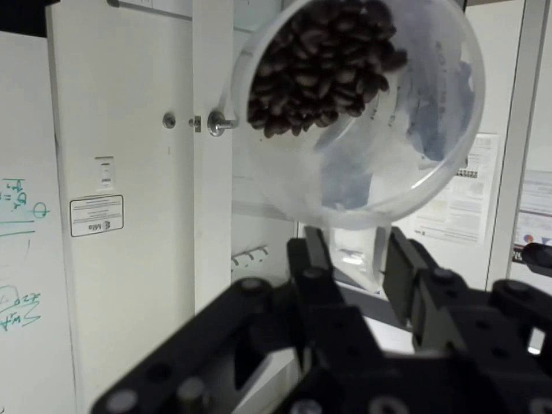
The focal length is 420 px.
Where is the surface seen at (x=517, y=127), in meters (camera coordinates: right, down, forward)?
(1.924, -0.631, 3.383)

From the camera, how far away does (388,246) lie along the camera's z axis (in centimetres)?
15.5

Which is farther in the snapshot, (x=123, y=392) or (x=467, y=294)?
(x=467, y=294)

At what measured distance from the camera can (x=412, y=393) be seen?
84 mm

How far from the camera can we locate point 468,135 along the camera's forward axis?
0.175 meters

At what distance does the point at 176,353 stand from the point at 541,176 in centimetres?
405.8

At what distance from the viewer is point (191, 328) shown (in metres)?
0.103

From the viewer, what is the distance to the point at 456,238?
3.624 metres

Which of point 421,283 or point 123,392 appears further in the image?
point 421,283

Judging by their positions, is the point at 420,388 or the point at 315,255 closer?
the point at 420,388

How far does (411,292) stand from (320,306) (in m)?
0.039

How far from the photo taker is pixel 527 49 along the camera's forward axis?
10.158ft

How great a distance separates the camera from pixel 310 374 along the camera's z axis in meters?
0.092

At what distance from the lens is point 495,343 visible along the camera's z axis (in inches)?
3.62

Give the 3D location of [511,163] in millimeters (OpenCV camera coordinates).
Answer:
(1957, -361, 3525)

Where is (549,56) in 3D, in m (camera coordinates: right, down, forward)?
(2.005, -1.105, 3.107)

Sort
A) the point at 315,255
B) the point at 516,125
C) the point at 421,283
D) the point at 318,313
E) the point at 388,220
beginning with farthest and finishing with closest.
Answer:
the point at 516,125
the point at 388,220
the point at 315,255
the point at 421,283
the point at 318,313

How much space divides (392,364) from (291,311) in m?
0.037

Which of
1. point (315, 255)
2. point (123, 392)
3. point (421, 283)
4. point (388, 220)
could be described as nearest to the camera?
point (123, 392)

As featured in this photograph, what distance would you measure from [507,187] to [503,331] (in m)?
3.995

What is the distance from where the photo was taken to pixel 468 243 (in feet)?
11.811

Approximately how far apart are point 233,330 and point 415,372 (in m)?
0.042

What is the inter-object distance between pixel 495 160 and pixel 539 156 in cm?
31.3
